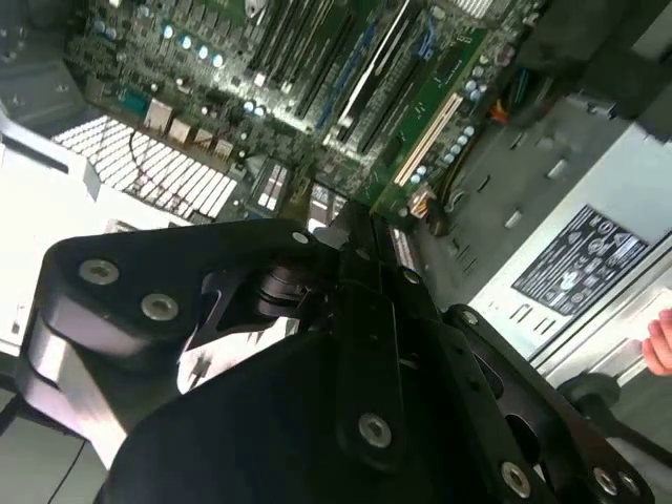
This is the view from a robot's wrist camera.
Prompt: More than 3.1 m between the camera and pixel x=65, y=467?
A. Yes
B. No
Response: B.

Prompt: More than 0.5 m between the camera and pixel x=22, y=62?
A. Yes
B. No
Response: B.

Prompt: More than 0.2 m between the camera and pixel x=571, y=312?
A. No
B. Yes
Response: B.

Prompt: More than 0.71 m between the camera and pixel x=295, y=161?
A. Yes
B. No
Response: B.

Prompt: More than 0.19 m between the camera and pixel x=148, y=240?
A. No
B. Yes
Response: A.

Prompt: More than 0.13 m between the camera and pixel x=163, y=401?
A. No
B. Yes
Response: A.

